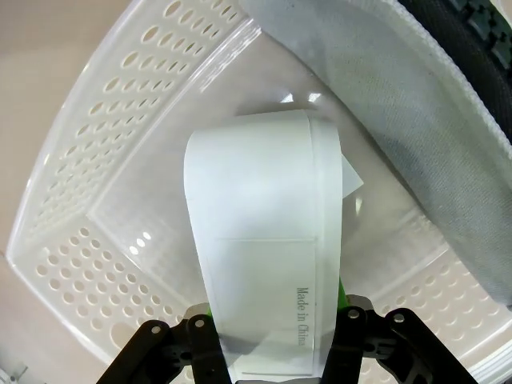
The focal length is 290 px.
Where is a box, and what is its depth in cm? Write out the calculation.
Pixel: (264, 241)
Opposite edges: (197, 255), (340, 240)
Size in pixels = √((340 - 197)² + (255 - 240)²) = 144 px
Actual size ≈ 4.5 cm
Depth = focal length × actual size / size in pixels = 290 × 4.5 / 144 = 9.1 cm
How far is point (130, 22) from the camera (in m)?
0.079
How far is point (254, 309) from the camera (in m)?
0.096
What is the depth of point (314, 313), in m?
0.094
